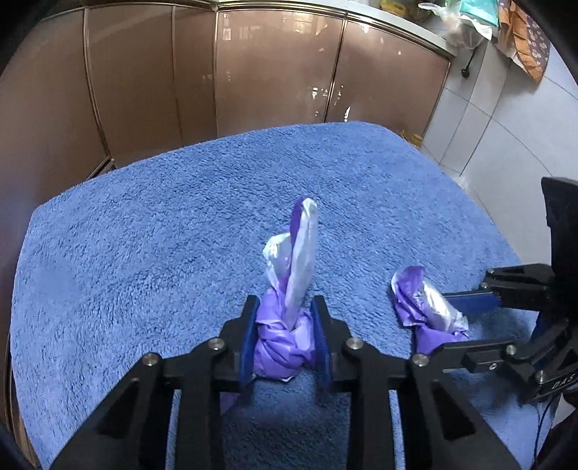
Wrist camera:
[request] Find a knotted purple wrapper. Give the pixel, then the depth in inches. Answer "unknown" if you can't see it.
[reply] <289, 289>, 4.2 in
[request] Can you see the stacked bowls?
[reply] no
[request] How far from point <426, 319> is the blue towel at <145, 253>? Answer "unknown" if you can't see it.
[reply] 7.8 in
